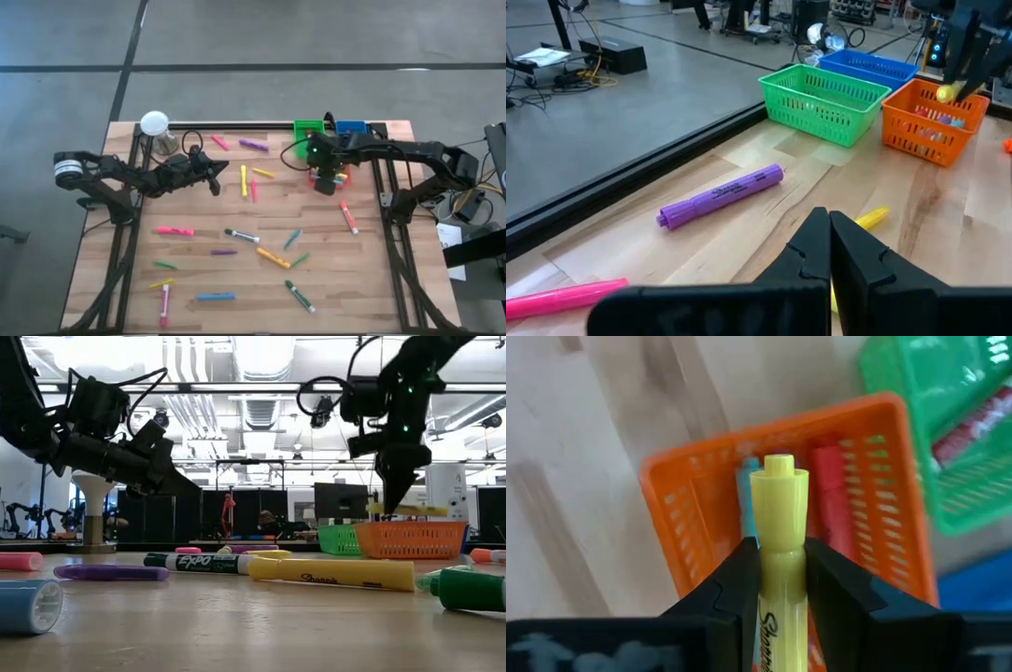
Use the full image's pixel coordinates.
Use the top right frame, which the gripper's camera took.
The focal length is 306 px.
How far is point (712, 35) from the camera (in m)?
4.046
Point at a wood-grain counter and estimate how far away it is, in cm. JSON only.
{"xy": [990, 243], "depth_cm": 27.0}
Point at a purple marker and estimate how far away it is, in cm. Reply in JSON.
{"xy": [721, 194], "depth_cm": 26.6}
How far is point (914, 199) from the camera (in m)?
0.312
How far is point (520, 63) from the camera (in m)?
2.237
